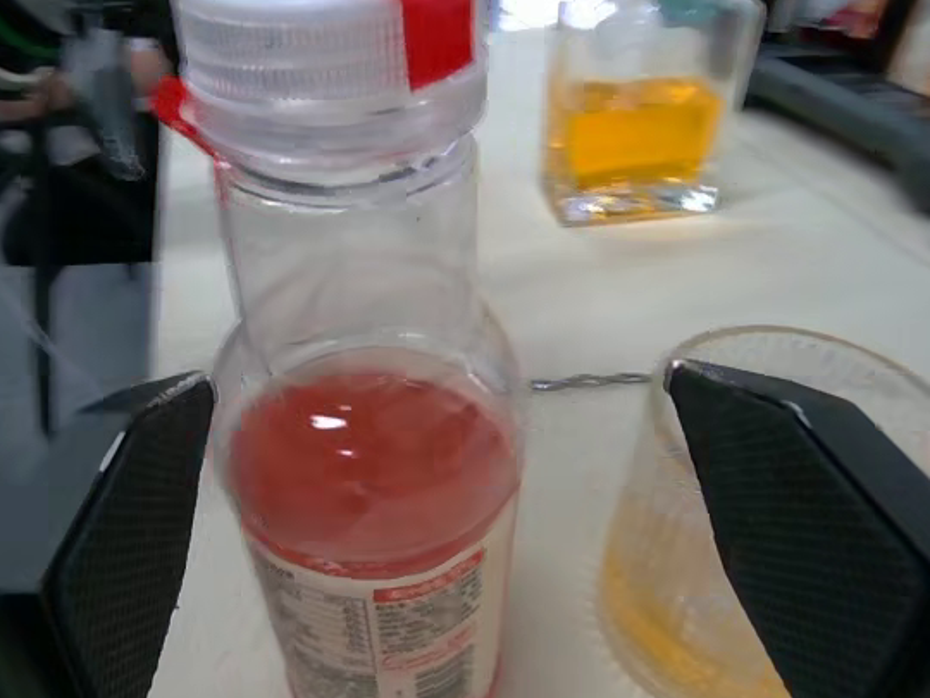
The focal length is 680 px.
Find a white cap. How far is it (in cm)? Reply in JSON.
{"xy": [334, 47], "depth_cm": 7.5}
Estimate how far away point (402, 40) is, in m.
0.076
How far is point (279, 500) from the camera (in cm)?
12.2
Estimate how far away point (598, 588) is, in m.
0.223
